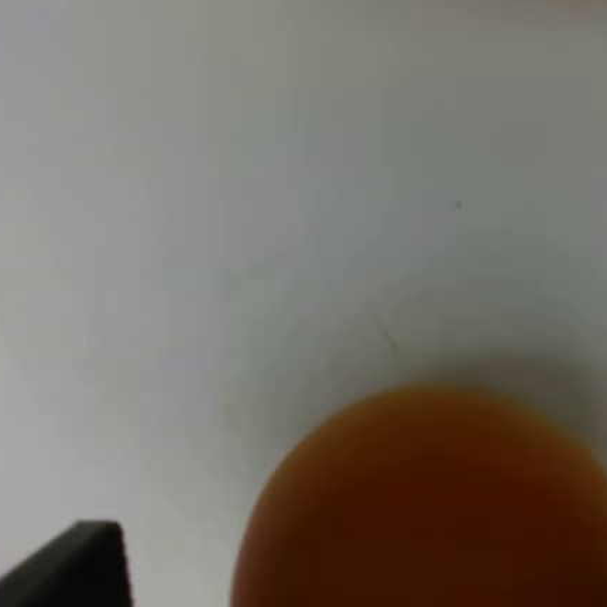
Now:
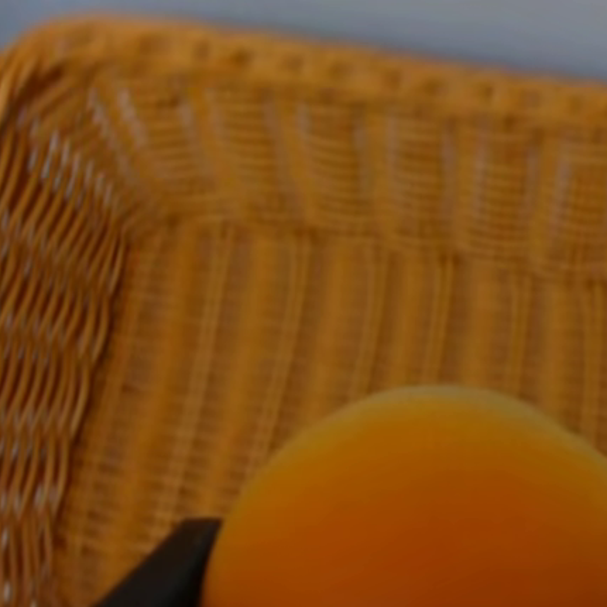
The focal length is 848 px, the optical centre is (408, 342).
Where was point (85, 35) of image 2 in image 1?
out of view
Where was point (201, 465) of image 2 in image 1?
out of view
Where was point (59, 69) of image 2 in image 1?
out of view
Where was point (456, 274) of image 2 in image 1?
out of view
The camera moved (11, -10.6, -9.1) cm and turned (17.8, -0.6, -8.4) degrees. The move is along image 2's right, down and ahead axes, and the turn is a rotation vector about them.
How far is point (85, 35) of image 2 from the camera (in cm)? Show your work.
In image 1: out of view, so can't triangulate
Depth by eye ≈ 24.5 cm
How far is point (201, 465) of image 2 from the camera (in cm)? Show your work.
In image 1: out of view, so can't triangulate
Depth by eye ≈ 27.3 cm
